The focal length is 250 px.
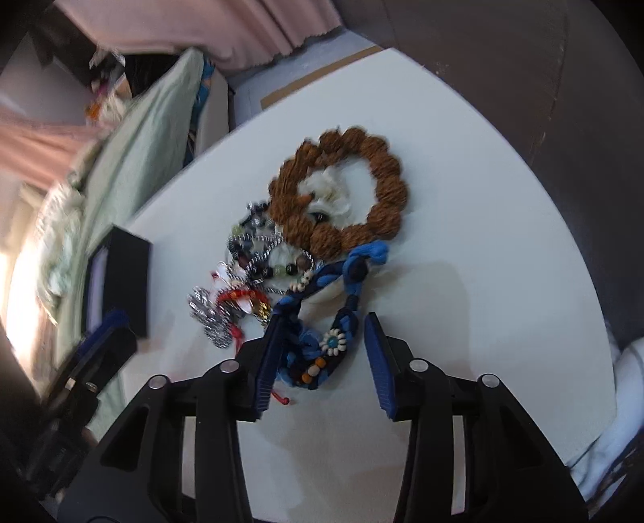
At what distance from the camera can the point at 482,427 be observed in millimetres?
49

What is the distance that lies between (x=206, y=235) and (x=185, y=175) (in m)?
0.120

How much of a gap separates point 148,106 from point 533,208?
3.521 ft

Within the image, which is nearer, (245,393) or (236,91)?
(245,393)

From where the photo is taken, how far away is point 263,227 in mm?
166

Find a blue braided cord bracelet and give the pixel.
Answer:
[322,322]

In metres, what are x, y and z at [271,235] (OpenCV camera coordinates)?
(-0.034, -0.015, 0.162)

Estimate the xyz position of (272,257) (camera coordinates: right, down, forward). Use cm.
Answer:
(-3.2, 0.0, 15.7)

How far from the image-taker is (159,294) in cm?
21.6

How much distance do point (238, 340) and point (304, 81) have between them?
1.262 meters

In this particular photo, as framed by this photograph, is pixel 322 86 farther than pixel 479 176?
Yes

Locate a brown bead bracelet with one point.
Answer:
(342, 189)

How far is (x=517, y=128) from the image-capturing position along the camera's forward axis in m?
0.411

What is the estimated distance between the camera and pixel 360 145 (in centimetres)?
15.2

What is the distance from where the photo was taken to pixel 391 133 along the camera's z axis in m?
0.160

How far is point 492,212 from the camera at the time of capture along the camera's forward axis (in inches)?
4.56

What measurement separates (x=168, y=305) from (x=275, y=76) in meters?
1.457

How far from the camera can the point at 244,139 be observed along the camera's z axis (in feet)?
0.759
